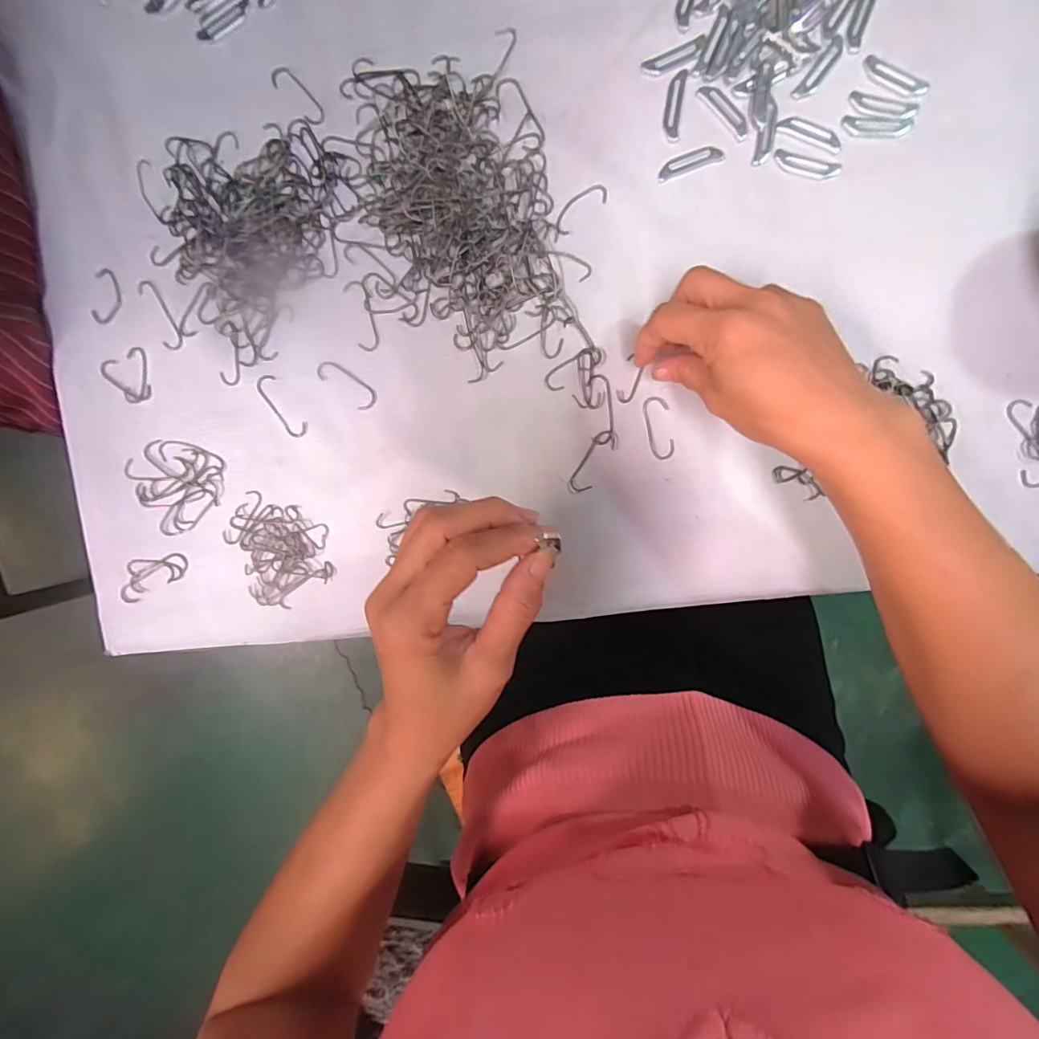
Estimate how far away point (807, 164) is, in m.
0.31
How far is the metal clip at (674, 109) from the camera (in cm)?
30.9
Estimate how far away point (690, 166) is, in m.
0.31
